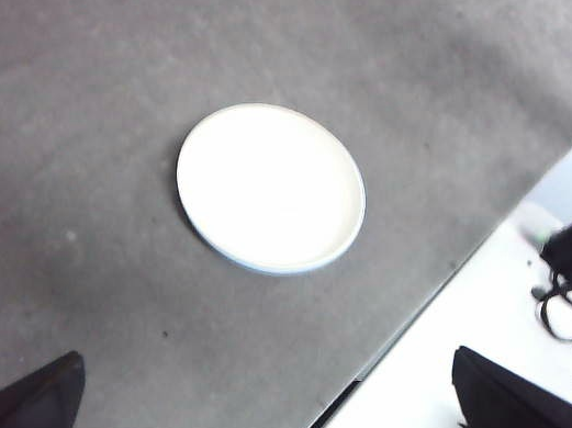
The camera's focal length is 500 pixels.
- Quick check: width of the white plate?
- roughly 207 millimeters
